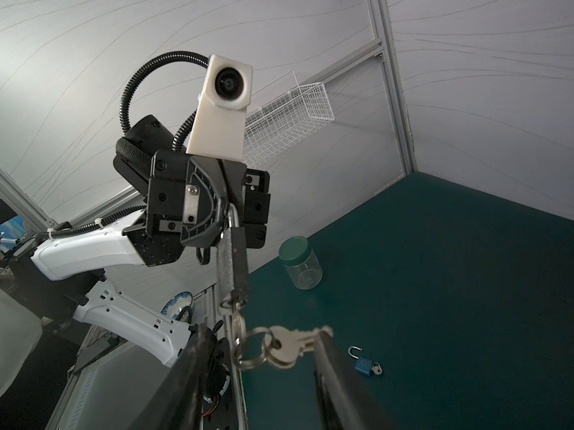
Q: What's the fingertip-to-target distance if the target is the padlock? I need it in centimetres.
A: 3.4 centimeters in a straight line.
